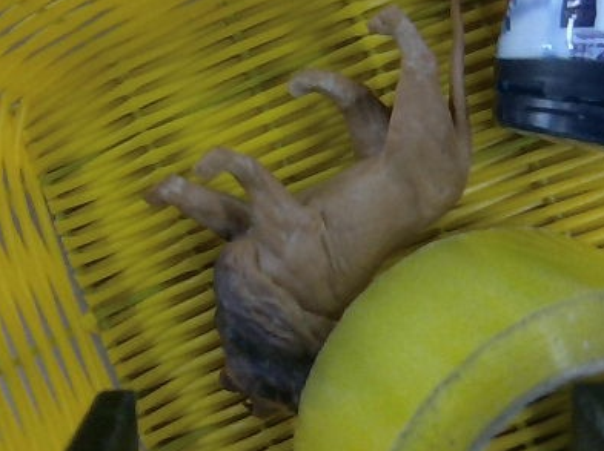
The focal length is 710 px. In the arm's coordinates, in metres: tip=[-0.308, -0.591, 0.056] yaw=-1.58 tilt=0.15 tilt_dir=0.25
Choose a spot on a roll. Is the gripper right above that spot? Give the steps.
Roll: pixel (497, 316)
Where the gripper would land: (349, 403)
Error right in the image ≈ 0.030 m
Error up in the image ≈ 0.022 m
Image right, in the arm's axes = (cos(yaw), sin(yaw)) = (cos(-1.58), sin(-1.58)) = (-0.009, -1.000)
Image up, in the arm's axes = (-sin(yaw), cos(yaw)) = (1.000, -0.009)
Move = error right · image right + error up · image up = 0.030 · (-0.009, -1.000) + 0.022 · (1.000, -0.009) = (0.022, -0.030) m
Goal = tip + move = (-0.308, -0.591) + (0.022, -0.030) = (-0.286, -0.621) m
Length of the move = √(0.022² + (-0.030)²) = 0.037 m
Lined up (within 0.02 m)? 0.037 ≥ 0.02, so no
